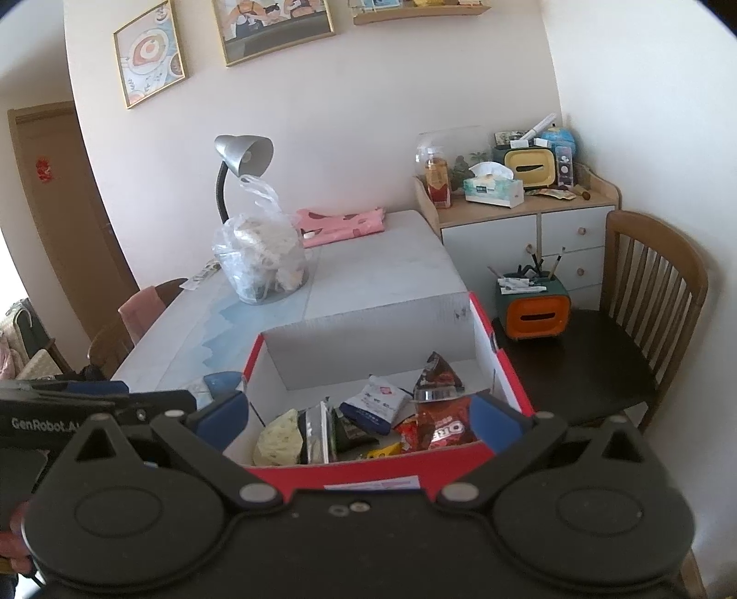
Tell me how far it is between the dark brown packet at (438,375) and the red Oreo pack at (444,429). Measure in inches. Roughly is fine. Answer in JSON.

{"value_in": 5}

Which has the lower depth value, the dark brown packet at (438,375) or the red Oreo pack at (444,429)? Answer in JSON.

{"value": "red Oreo pack"}

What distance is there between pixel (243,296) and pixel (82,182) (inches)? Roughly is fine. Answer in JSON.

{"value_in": 96}

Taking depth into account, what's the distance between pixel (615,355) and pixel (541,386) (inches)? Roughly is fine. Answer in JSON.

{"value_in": 10}

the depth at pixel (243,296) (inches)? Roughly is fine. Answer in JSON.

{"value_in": 30}

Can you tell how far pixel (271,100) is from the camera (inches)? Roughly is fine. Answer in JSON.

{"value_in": 38}

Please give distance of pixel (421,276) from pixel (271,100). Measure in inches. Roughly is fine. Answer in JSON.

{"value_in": 32}

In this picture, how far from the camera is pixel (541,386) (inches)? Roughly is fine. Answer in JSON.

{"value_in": 29}

